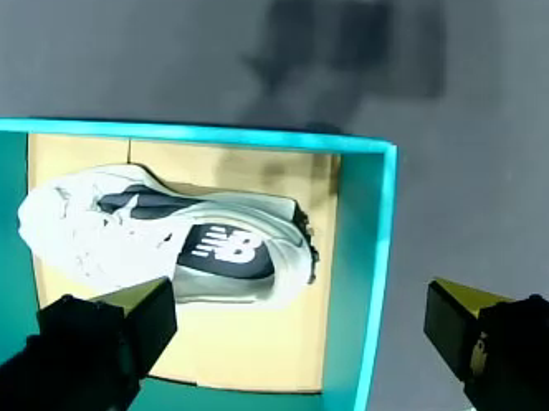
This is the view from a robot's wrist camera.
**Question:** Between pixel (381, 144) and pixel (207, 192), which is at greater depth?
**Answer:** pixel (207, 192)

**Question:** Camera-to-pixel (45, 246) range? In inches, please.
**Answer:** 10.9

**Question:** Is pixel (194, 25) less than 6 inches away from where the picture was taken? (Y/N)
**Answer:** N

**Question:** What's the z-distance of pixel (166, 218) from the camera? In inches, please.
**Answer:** 9.8

